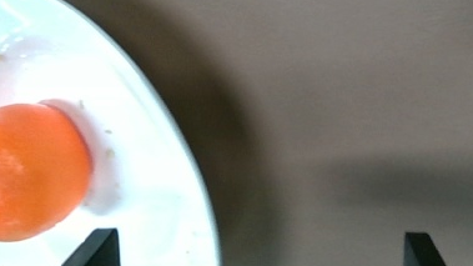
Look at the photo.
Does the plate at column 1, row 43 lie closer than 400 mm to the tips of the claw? yep
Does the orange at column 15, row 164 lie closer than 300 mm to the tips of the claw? yep
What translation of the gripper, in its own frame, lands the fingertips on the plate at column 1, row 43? 146 mm left; 61 mm up; 101 mm forward
